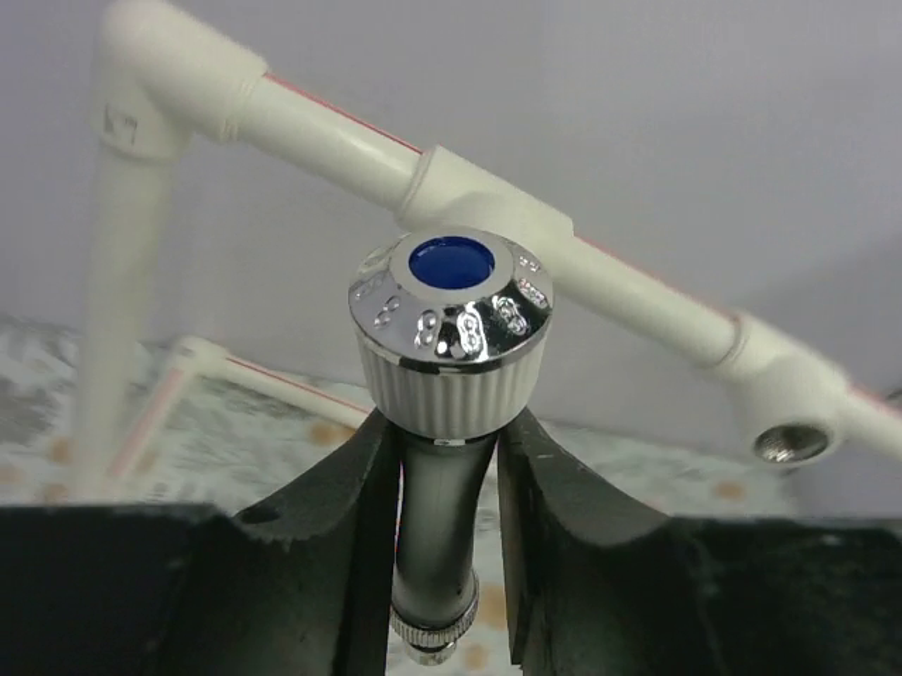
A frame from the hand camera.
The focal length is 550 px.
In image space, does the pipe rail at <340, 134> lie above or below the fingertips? In the picture, the pipe rail at <340, 134> is above the fingertips.
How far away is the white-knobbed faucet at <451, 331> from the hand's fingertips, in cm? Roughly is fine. 6 cm from the fingertips.
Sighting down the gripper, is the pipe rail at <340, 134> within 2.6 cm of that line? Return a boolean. false
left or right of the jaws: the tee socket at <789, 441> I'd say right.
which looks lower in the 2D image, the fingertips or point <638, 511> In the 2D image, point <638, 511> appears lower than the fingertips.
